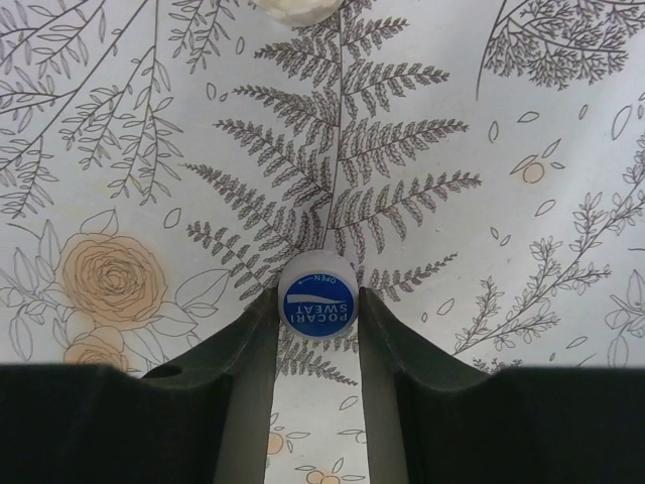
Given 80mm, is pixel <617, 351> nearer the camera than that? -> No.
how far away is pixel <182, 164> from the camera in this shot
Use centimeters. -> Approx. 13.6cm.
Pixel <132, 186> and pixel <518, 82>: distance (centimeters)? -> Approx. 13.5cm.
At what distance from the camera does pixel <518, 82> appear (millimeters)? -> Approx. 128mm.
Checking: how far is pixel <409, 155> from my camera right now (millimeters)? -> Approx. 136mm.
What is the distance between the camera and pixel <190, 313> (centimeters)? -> Approx. 15.5cm.
